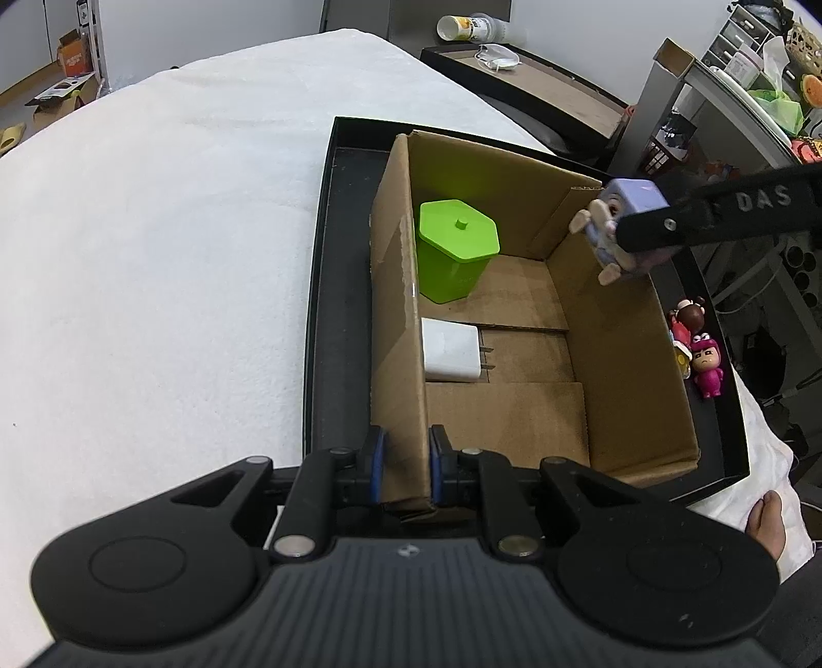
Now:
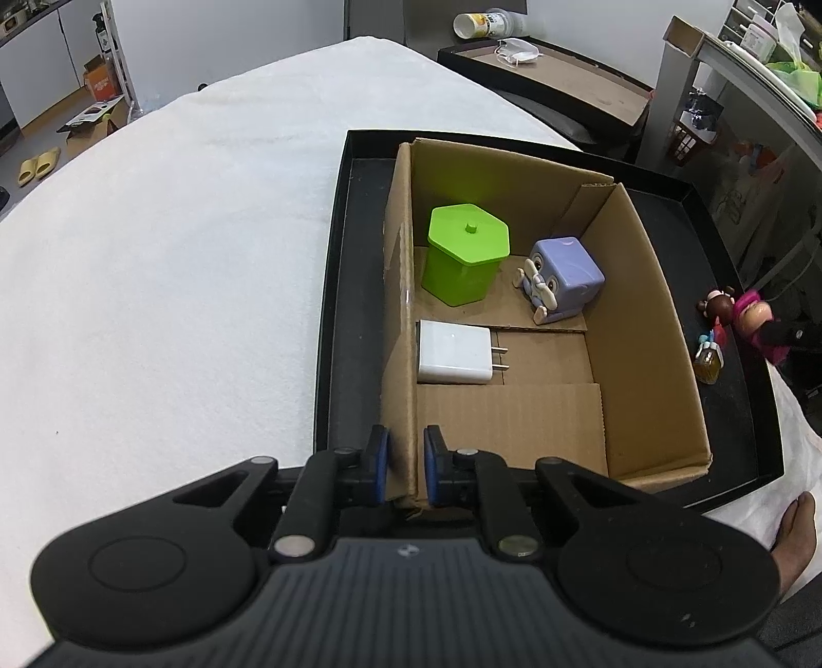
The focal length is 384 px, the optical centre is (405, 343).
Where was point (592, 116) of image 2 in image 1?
[570, 127]
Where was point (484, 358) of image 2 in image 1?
[472, 356]
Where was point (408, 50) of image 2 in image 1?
[393, 46]
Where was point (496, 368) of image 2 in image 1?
[483, 366]
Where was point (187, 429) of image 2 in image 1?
[161, 423]
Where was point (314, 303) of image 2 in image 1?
[297, 294]
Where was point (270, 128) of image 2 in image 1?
[252, 112]
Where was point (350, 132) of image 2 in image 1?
[337, 119]
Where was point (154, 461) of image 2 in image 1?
[125, 458]
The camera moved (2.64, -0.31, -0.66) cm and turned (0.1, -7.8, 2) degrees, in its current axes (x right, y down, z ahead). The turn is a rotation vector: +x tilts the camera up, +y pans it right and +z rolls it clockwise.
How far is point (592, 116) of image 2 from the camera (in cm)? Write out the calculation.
Match in image 1: (570, 127)
Lens distortion: too large to triangulate
Estimated depth ≈ 46.4 cm
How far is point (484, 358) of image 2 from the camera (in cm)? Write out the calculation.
Match in image 1: (472, 356)
Lens distortion: small
With the camera's turn undone = (472, 356) rotated by (-0.1, 7.8, -2) degrees = (528, 354)
Parallax in x = 528 - 484 = 44 px
Pixels from centre = 528 - 405 = 123 px
Depth = (focal length · move right - pixels from centre · move ahead) / parallax = (384 · 2.64 - 123 · (-0.66)) / 44 = (1013.76 - (-81.18)) / 44 = 1094.94 / 44 = 24.9 cm
